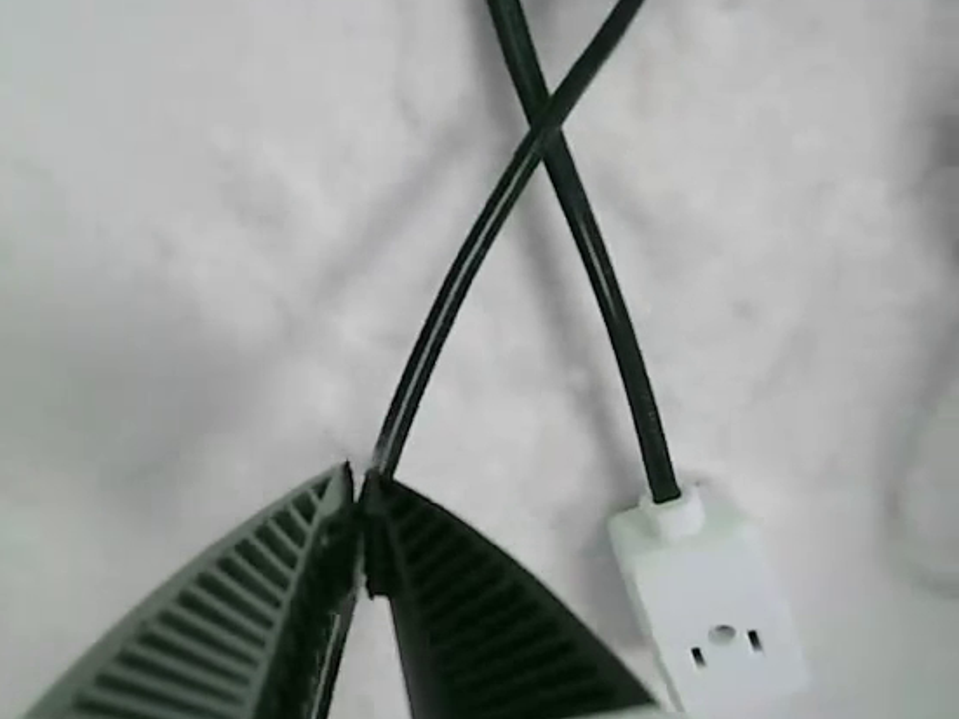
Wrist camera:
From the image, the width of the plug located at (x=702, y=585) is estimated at 2.7cm.
